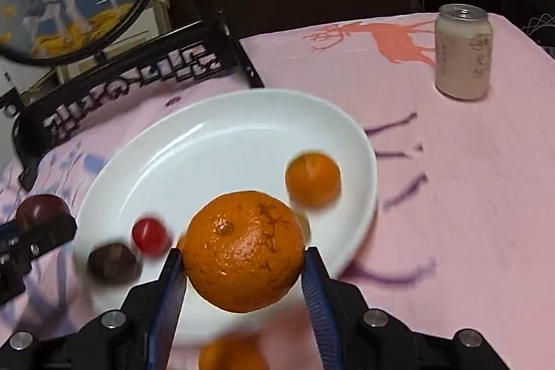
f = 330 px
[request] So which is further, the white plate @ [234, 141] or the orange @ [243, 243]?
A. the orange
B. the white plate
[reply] B
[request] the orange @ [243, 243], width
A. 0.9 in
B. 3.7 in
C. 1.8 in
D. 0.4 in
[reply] C
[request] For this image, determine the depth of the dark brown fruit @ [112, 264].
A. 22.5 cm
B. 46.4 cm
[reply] A
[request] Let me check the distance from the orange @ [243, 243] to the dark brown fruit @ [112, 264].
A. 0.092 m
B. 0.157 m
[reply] B
